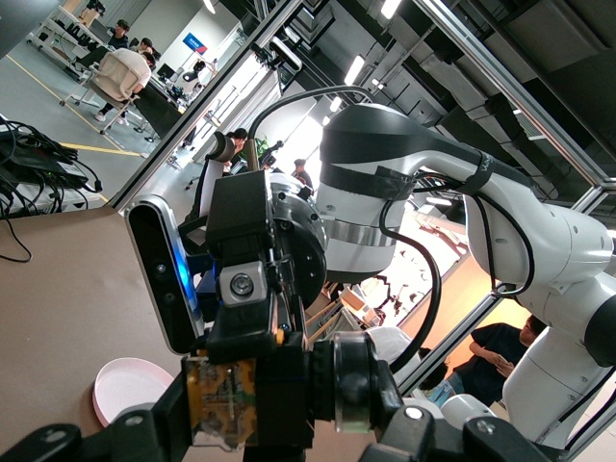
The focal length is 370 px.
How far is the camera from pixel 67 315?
719 mm

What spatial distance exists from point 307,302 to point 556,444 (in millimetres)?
562

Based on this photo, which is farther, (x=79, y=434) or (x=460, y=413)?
(x=460, y=413)

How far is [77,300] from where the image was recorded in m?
0.772

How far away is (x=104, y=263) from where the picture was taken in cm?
96.3

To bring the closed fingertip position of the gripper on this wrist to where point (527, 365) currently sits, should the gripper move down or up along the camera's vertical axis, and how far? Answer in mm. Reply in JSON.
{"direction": "down", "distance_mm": 143}

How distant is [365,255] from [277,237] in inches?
8.32

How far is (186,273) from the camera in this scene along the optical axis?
168 millimetres

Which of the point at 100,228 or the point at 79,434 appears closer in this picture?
the point at 79,434

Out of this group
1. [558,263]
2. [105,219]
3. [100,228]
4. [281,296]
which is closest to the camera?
[281,296]

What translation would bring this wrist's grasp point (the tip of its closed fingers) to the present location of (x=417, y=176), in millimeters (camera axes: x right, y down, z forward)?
(123, -124, 230)

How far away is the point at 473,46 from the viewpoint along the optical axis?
46.15 inches

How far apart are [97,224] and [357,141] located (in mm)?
1012

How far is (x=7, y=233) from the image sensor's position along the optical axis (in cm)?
78.2

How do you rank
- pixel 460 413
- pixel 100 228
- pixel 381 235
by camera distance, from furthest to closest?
pixel 100 228
pixel 460 413
pixel 381 235

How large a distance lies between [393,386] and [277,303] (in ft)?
0.170

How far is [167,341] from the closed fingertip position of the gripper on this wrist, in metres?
0.057

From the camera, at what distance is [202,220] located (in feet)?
0.861

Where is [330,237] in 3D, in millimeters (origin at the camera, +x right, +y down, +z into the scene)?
(20, 2, 387)

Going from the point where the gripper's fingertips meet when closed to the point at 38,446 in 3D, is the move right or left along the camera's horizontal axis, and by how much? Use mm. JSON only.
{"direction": "left", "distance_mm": 62}

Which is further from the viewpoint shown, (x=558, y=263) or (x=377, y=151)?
(x=558, y=263)

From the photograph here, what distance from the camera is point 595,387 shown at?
1.695ft

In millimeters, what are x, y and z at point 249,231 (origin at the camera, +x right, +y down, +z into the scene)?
(-22, -1, 136)

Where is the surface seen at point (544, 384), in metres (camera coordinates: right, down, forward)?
(0.347, 0.222, 0.550)

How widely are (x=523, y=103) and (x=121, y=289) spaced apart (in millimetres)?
1319

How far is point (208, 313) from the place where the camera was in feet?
0.589

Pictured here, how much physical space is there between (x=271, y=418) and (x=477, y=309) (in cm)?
151.3
